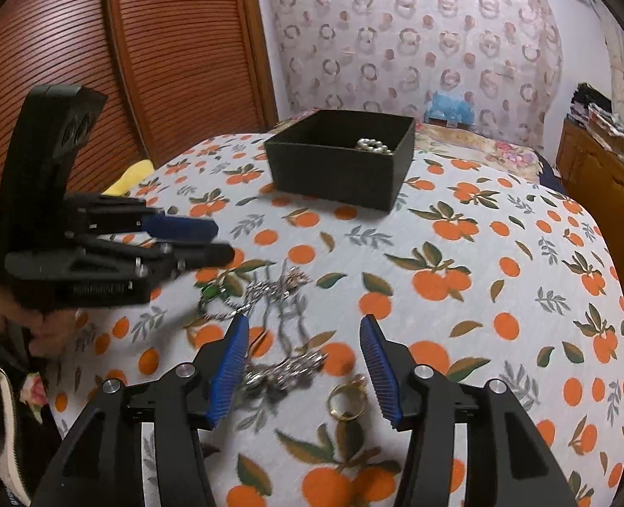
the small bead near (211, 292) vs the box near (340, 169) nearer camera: the small bead
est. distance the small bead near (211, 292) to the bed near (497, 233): 24.7cm
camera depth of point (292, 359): 13.1cm
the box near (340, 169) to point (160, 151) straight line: 90.4cm
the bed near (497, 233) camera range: 19.2cm
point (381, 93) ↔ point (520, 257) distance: 206.9cm
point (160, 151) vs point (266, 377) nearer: point (266, 377)
